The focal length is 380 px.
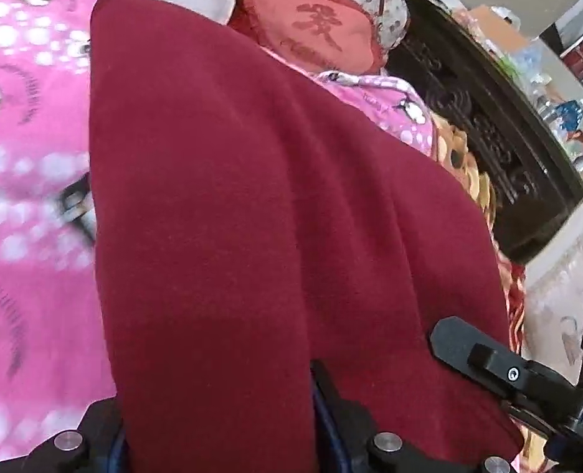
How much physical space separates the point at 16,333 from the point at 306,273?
0.147 metres

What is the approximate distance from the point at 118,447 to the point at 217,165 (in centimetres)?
8.3

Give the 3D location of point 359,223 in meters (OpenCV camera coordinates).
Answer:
(0.025, -0.005, 0.140)

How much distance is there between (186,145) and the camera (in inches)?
4.44

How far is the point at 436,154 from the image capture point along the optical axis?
21.19 inches

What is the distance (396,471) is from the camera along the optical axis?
0.065 m

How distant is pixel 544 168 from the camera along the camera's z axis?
898 mm

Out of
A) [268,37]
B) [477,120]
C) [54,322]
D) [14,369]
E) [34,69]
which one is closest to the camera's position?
[14,369]

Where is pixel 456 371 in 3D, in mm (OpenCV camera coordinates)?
(68, 51, 137)

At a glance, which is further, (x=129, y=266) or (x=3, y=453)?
(x=3, y=453)

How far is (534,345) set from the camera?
62.6 cm

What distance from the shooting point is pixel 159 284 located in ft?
0.311

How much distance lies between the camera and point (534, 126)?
35.70 inches

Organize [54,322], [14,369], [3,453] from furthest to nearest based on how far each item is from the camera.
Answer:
[54,322] → [14,369] → [3,453]

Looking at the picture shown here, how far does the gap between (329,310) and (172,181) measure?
0.204 feet

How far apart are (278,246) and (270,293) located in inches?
0.59

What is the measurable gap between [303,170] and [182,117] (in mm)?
45

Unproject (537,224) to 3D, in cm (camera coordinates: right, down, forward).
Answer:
(70.3, -5.2, 92.9)

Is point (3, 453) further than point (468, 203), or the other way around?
point (468, 203)

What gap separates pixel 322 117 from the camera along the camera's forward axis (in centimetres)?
15.5

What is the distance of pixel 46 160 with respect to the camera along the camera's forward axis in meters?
0.176

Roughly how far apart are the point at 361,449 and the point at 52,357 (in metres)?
0.161
